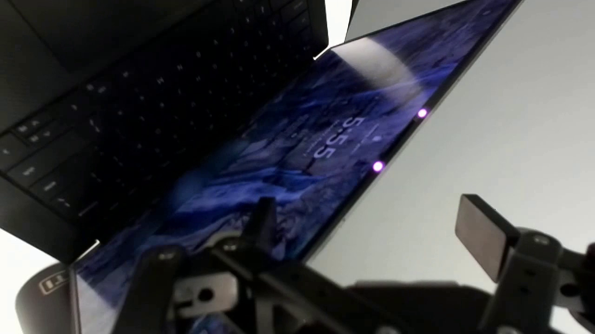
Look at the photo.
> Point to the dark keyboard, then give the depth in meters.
<162, 88>, 0.270 m
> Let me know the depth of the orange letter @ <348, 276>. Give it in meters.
No orange letter visible.
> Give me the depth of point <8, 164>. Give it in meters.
0.215 m.
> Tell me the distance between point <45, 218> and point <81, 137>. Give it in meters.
0.066 m.
